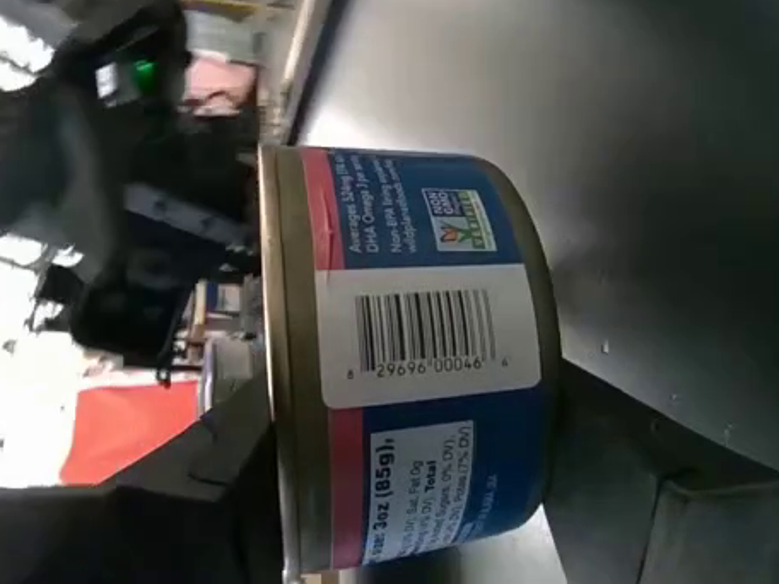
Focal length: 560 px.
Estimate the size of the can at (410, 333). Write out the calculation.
Real size ≈ 6.8 cm
Edges: (396, 153), (429, 550)
Size in pixels = sqrt((429 - 396)^2 + (550 - 153)^2) = 398 px
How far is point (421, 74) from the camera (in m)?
0.357
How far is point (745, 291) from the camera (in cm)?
14.1
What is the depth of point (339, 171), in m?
0.091
